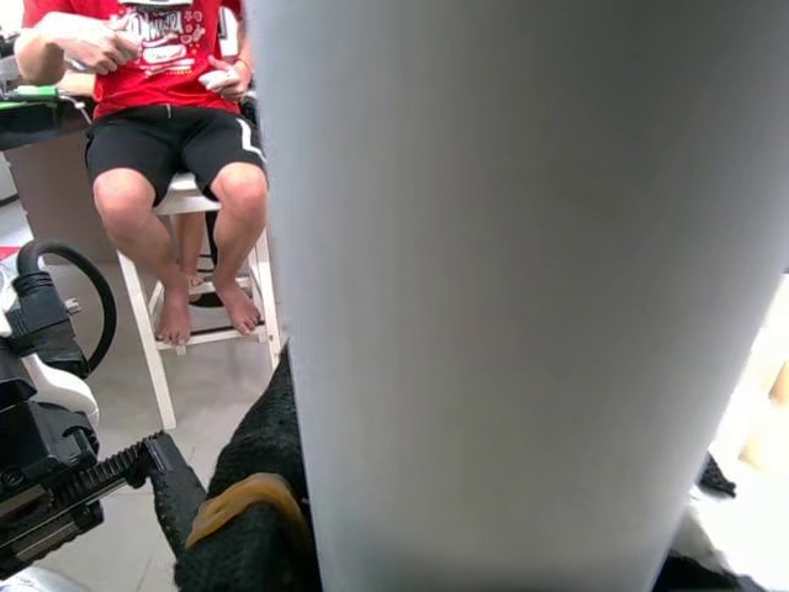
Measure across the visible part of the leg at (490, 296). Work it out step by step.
True span ≈ 5.3 cm
Endpoints: (282, 296), (772, 296)
Apparent span = 772 − 282 = 490 px
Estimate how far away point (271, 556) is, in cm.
6.4
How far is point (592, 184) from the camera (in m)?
0.043
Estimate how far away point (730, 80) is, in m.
0.040
